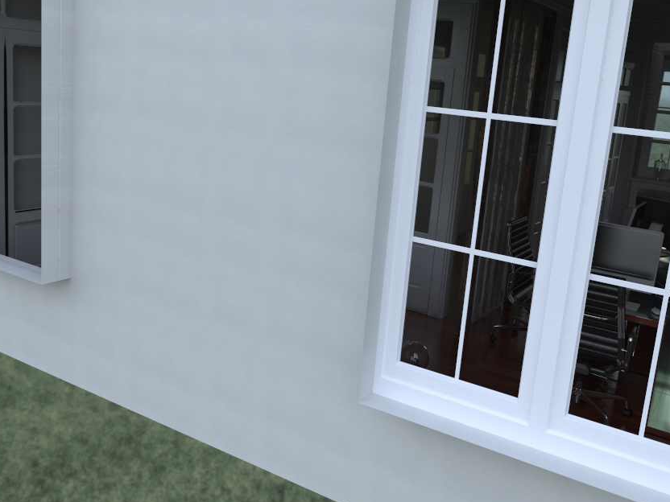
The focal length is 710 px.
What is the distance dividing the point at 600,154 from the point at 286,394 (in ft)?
6.47

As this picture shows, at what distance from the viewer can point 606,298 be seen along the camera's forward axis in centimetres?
428

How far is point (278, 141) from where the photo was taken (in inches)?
135

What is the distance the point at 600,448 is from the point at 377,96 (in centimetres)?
169

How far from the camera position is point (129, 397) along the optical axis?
433cm

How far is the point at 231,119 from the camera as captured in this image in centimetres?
356

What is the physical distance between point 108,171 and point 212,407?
4.80 feet

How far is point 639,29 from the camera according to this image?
7.39m

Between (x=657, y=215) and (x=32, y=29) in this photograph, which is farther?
(x=657, y=215)

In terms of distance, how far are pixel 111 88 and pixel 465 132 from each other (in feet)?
10.1

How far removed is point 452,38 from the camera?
584 centimetres

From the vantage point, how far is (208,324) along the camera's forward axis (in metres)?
3.88

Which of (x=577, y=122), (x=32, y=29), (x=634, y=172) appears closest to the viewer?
(x=577, y=122)

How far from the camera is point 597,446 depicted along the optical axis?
2.71m

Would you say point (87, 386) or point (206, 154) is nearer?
point (206, 154)

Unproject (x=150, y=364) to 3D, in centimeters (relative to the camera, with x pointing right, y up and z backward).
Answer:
(-107, -66, -418)

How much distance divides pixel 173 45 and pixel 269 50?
63cm

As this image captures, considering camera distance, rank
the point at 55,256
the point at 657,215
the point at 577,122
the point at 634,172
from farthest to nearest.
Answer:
1. the point at 634,172
2. the point at 657,215
3. the point at 55,256
4. the point at 577,122

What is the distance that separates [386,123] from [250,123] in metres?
0.93

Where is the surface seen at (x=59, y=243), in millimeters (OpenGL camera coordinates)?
(-1656, 48, -4323)

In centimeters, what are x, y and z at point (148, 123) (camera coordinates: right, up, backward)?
(-102, 70, -388)

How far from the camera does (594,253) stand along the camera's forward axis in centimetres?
487

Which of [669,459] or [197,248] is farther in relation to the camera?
[197,248]
